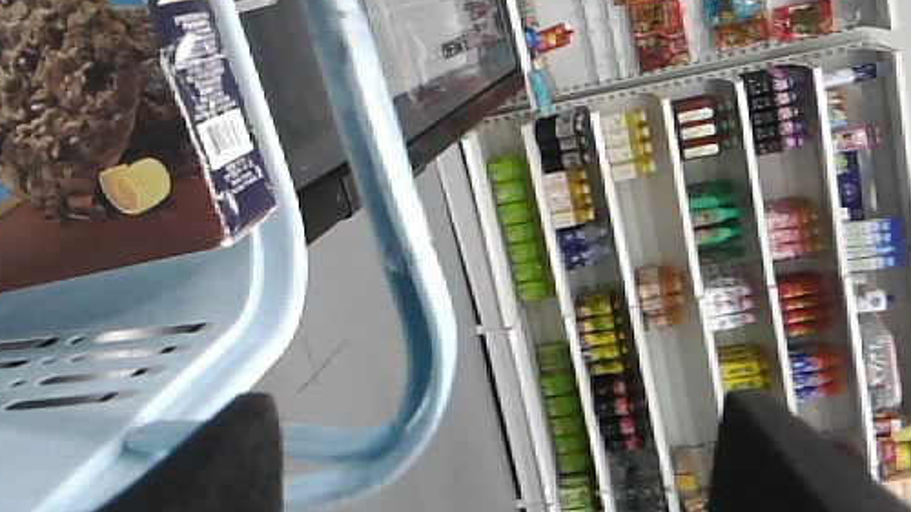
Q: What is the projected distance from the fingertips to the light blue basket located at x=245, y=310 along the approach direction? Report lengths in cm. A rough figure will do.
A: 19 cm
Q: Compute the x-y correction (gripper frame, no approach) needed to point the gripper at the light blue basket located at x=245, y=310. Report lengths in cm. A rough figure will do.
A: 9 cm to the left, then 7 cm down
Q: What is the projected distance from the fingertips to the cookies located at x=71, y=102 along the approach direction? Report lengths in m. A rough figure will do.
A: 0.18 m
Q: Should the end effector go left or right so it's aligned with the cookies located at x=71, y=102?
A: Left
